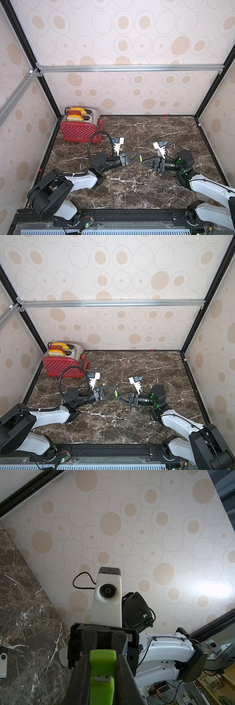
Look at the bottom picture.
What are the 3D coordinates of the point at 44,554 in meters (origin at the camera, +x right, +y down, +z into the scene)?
(-0.375, -0.157, 0.628)

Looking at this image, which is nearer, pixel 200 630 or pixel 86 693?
pixel 86 693

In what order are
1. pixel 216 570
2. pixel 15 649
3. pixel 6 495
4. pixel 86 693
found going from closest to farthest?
pixel 86 693 < pixel 15 649 < pixel 6 495 < pixel 216 570

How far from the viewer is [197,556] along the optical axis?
2.339ft

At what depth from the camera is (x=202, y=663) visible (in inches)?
16.38

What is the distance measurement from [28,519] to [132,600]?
66.6 centimetres

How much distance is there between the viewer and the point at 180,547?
69.8cm

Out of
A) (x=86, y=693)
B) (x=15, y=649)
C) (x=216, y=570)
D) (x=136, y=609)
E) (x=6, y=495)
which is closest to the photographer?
(x=86, y=693)

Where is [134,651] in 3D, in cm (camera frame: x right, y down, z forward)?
(2.2, 8.4, 18.9)

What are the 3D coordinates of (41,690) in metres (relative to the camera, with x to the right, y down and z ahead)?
(-0.195, 0.247, 0.314)

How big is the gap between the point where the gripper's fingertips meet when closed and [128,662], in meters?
0.108

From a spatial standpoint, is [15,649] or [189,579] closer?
[15,649]

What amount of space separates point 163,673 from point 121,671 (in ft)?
1.388

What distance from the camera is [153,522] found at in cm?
66.8

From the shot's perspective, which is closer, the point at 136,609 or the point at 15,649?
the point at 136,609

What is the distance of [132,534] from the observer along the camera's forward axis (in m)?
0.664

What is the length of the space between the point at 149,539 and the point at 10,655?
2.230 feet

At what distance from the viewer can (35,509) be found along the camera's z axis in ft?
1.967

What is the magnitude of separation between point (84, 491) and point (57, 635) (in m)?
0.629

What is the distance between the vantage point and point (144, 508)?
0.657m

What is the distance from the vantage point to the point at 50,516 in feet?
2.008

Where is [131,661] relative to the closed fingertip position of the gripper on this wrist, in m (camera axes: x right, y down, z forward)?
(0.031, 0.048, 0.095)

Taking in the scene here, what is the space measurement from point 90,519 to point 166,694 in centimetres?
92.7

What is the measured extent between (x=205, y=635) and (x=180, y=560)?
0.390 metres

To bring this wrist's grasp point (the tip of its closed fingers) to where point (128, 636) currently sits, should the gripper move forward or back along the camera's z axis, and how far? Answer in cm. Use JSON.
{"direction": "forward", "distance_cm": 10.1}

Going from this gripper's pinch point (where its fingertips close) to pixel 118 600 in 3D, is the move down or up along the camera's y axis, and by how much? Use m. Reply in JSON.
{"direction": "up", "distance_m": 0.034}

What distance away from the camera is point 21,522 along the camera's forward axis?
1.964 ft
